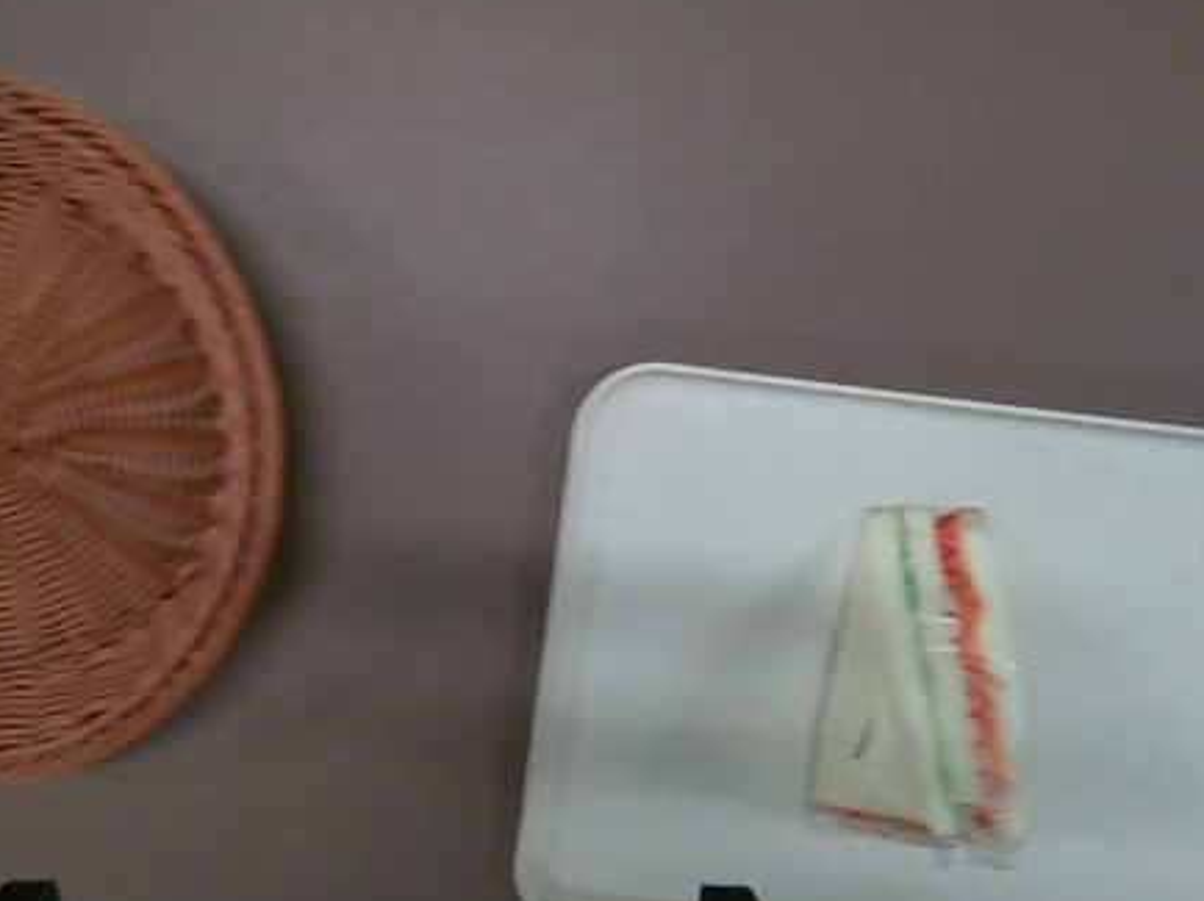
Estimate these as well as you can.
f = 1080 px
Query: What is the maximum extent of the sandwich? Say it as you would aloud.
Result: six inches
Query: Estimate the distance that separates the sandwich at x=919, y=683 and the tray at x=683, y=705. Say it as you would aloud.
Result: four inches
